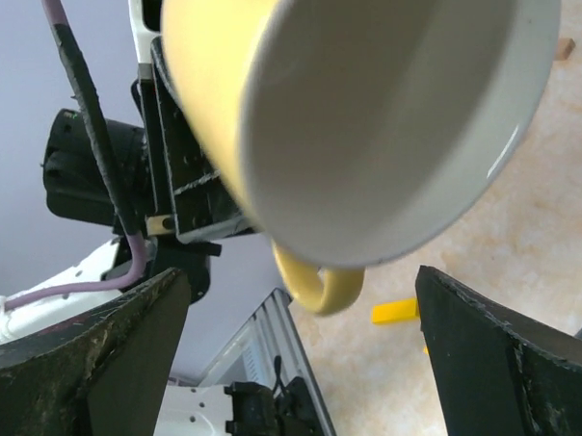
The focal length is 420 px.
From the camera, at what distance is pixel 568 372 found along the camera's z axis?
0.061 meters

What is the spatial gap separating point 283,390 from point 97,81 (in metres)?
0.527

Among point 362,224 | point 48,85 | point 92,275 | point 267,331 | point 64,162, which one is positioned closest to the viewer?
point 362,224

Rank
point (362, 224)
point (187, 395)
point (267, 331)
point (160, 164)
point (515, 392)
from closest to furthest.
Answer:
point (515, 392) < point (362, 224) < point (160, 164) < point (187, 395) < point (267, 331)

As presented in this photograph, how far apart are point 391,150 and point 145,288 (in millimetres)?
82

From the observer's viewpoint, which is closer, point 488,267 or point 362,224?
point 362,224

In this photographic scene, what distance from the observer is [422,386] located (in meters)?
0.486

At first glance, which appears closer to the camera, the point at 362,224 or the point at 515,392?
the point at 515,392

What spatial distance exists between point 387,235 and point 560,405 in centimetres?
5.9

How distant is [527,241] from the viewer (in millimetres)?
469

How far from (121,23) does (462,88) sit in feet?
1.829

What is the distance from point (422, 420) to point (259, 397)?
0.647 feet

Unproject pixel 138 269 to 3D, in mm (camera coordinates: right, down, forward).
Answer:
(-107, 36, 298)

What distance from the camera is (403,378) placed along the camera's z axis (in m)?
0.513

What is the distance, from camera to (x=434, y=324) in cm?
12.8

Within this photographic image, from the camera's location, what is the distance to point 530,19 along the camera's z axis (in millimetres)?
104

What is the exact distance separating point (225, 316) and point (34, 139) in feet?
1.472

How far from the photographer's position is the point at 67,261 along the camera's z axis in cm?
69.4

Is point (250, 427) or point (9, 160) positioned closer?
point (250, 427)

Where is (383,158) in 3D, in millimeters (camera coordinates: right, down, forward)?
(28, -18, 125)

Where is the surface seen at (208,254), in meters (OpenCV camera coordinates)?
(-0.061, 0.027, 0.314)

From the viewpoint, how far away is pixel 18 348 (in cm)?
8.1

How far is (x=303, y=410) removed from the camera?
60.3cm
